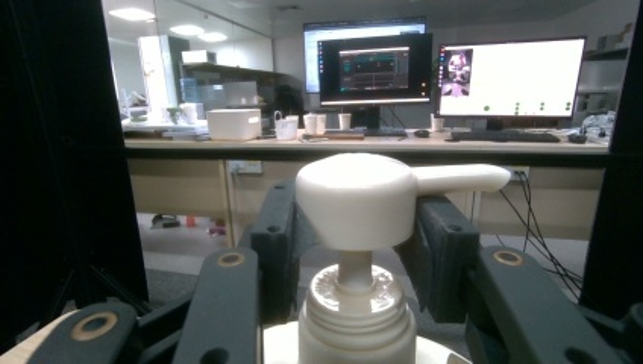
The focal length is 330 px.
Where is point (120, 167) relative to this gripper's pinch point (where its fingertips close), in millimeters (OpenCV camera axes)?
(-752, -60, 1104)

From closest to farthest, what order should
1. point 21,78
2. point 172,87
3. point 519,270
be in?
point 519,270 → point 21,78 → point 172,87

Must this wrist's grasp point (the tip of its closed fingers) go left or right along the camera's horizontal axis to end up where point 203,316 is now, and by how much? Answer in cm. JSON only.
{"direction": "left", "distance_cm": 2.8}

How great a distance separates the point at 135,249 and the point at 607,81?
16.047ft

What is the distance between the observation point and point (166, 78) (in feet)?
12.775

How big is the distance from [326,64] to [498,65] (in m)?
0.818

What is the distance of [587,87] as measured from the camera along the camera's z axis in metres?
3.764

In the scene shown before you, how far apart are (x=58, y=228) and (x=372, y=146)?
3.959ft

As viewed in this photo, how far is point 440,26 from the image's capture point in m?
4.013

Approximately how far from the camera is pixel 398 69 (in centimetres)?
165.6

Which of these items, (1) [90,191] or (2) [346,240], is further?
(1) [90,191]

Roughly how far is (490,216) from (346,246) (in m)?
1.540

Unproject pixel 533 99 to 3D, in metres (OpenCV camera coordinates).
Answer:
(0.975, -0.380, 1.506)

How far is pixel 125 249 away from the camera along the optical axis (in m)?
1.324

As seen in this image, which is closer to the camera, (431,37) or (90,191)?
(90,191)

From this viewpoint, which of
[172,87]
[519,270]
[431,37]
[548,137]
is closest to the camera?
[519,270]

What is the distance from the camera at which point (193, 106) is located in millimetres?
1880

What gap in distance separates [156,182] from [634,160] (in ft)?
6.339

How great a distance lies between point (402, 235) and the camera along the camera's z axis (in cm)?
8.3

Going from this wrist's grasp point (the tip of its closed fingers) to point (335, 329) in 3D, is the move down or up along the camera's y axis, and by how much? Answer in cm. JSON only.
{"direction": "down", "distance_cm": 3.0}

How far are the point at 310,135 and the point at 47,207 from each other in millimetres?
1080

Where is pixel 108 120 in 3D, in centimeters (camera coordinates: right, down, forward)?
(-75.6, -21.8, 116.6)

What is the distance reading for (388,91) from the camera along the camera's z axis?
1.705 meters

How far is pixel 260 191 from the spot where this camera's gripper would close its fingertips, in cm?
154.7

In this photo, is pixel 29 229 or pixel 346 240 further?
pixel 29 229

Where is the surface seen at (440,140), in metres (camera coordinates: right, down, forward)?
(0.532, -0.185, 1.467)

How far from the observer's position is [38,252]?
1.194 m
